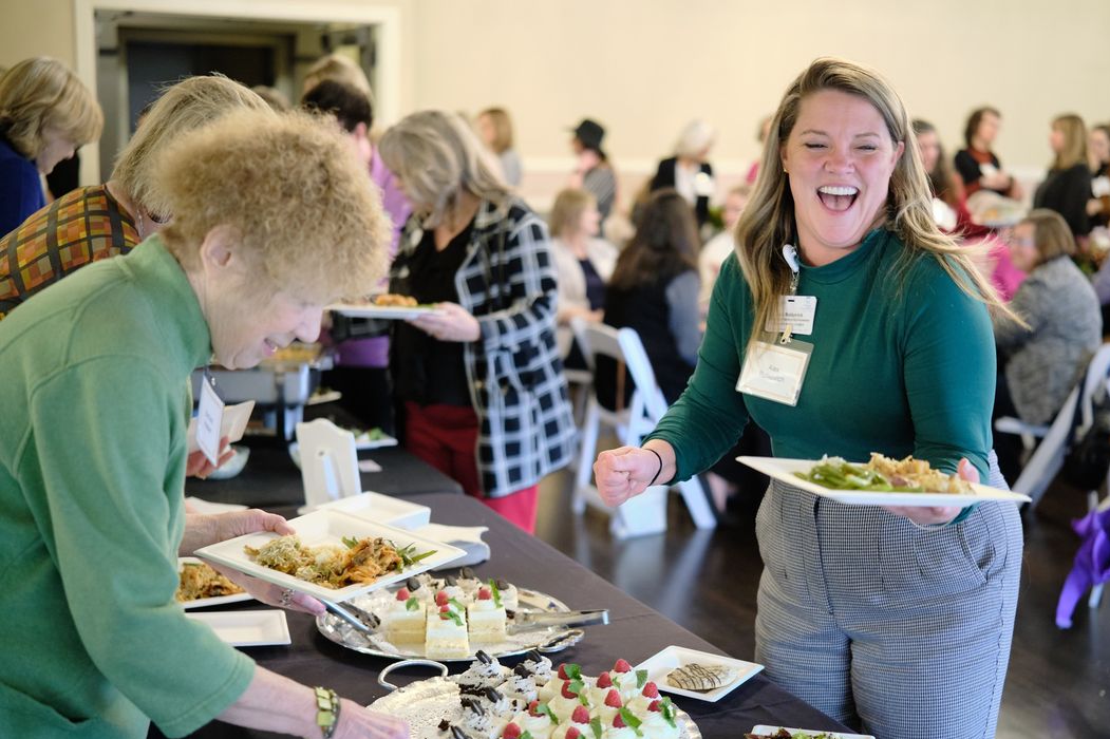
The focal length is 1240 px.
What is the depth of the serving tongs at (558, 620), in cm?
194.4
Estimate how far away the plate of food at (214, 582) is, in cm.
209.6
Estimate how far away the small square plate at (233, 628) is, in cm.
195.5
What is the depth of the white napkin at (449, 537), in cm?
232.0
